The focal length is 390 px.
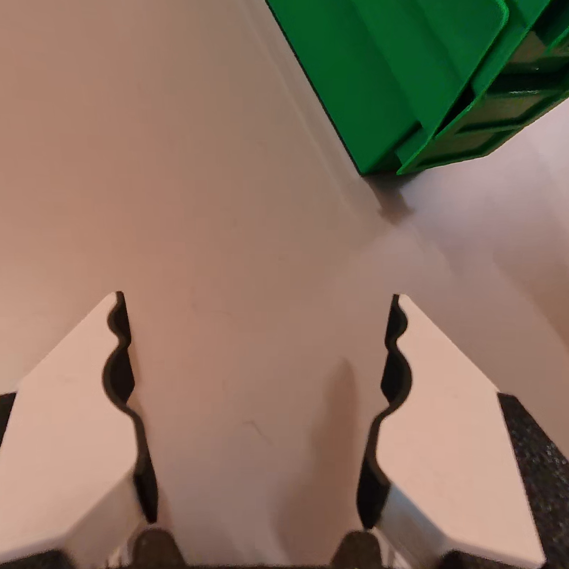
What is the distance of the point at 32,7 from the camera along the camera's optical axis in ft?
0.653

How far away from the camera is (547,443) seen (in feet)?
0.252

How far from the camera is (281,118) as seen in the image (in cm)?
24.7

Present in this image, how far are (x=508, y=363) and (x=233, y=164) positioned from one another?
0.669 ft

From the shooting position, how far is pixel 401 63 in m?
0.215

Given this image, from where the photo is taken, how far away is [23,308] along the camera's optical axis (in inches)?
5.52

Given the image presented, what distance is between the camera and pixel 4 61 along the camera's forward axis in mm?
180

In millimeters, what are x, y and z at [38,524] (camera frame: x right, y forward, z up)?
(-39, 55, -38)

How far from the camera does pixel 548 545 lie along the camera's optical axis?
0.058 metres

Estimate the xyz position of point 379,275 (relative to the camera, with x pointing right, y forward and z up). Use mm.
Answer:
(53, 231, 3)

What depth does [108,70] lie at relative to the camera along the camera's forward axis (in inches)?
8.02

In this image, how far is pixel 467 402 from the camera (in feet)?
0.283

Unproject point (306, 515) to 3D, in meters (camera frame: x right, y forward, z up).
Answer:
(0.009, 0.154, -0.098)
